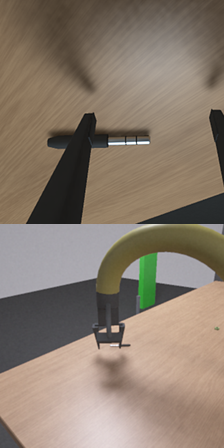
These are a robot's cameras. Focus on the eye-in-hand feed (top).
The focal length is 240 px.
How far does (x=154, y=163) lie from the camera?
19.9 centimetres

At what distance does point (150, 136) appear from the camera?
17.0 cm

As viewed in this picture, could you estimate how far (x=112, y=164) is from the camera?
0.205m

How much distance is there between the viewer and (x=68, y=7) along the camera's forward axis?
0.338ft

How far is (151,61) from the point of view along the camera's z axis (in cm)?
11.9

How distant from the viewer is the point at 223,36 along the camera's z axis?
0.338 feet

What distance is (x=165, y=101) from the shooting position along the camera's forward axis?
0.140m
